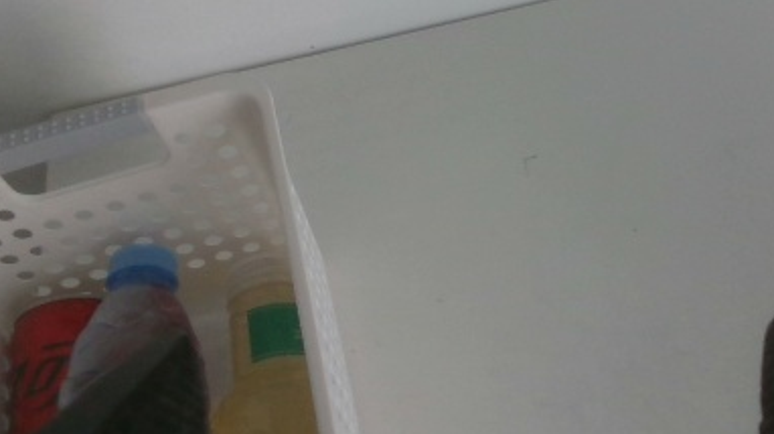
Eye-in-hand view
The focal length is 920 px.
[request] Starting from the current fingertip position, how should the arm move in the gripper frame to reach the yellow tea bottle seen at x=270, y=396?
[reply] left by 87 mm, then down by 171 mm, then forward by 238 mm
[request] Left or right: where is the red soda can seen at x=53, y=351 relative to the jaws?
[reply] left
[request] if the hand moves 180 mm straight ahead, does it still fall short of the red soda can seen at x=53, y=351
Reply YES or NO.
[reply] YES
